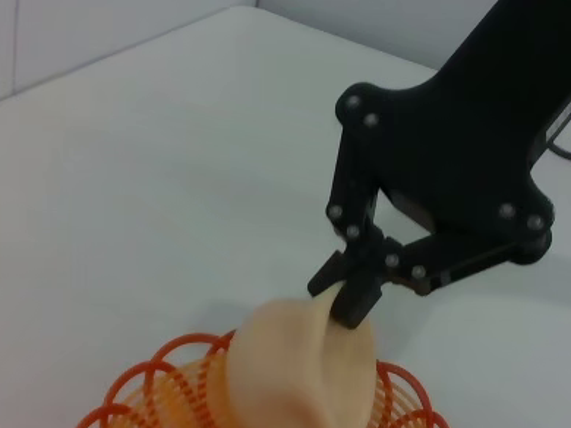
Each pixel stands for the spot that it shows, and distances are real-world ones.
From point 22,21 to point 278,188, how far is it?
211 mm

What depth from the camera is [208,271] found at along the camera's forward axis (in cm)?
52.3

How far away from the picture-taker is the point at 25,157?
1.949ft

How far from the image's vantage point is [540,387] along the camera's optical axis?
1.621ft

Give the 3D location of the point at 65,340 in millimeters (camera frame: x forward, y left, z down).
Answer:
(445, 109, 63)

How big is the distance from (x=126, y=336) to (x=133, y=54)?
0.392 metres

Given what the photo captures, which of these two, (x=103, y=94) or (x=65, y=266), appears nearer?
(x=65, y=266)

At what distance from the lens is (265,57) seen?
0.861 meters

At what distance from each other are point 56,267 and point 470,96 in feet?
0.899

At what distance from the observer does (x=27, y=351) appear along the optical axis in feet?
1.420

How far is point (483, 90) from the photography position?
311mm

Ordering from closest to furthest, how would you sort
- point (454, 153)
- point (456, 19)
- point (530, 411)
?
point (454, 153) < point (530, 411) < point (456, 19)

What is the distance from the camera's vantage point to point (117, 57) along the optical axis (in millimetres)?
775

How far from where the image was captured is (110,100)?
0.699m

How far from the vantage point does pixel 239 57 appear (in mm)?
841

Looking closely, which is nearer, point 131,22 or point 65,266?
point 65,266

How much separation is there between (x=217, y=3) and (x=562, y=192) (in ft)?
1.310

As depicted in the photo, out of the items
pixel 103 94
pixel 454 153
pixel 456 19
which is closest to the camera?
pixel 454 153

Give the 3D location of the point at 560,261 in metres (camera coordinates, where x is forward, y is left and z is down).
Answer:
(0.630, -0.195, 0.034)

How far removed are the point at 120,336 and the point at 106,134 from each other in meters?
0.230

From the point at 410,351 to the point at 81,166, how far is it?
0.253 metres

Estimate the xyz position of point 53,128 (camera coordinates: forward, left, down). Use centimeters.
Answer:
(64.0, 16.3, -6.0)

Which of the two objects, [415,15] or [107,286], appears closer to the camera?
[107,286]
